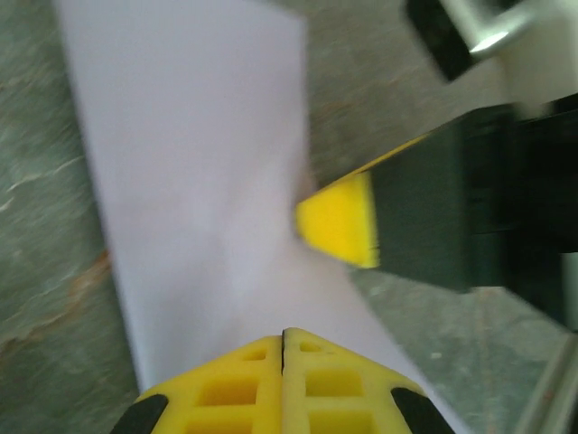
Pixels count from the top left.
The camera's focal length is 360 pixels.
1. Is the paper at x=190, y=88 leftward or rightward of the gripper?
Left
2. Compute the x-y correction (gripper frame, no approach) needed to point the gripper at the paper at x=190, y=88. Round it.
Left 0.04 meters / up 0.06 meters
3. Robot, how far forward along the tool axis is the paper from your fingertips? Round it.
Around 0.08 meters
